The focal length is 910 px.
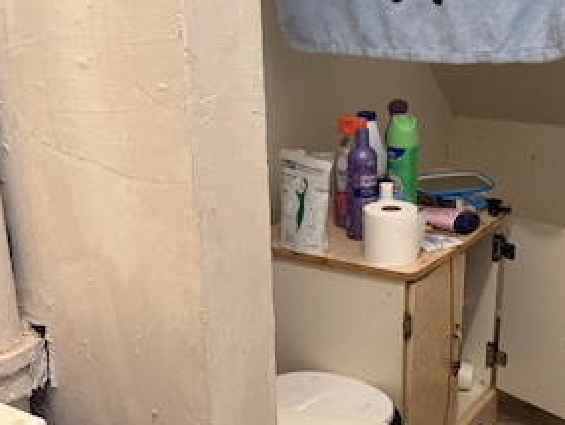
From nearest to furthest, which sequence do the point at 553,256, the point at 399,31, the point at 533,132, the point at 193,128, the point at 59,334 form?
the point at 193,128
the point at 59,334
the point at 399,31
the point at 553,256
the point at 533,132

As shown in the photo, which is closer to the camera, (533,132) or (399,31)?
(399,31)

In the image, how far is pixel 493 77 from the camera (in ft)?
9.30

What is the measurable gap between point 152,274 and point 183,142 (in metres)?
0.16

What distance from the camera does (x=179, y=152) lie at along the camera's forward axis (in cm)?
93

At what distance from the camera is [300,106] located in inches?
88.9

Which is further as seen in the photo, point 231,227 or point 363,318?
point 363,318

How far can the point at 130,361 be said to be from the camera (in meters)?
1.05

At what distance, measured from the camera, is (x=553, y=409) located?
7.50 ft

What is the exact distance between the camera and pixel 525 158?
2.99 metres

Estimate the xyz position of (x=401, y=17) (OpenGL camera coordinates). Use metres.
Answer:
(0.24, 0.39, -1.87)

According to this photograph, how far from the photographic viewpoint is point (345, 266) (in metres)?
1.88

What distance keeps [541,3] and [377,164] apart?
48 centimetres

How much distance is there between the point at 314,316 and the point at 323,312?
0.03m

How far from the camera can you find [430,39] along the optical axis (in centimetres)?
185

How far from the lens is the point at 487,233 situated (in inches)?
85.4

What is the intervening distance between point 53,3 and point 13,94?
123mm

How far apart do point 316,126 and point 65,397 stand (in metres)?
1.32

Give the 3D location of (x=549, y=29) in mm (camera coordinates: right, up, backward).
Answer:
(504, 343, -1733)

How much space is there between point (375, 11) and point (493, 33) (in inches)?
9.8

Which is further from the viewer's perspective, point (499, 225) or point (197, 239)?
point (499, 225)

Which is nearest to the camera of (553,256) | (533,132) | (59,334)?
(59,334)

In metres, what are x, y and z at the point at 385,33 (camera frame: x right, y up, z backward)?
(0.21, 0.36, -1.89)
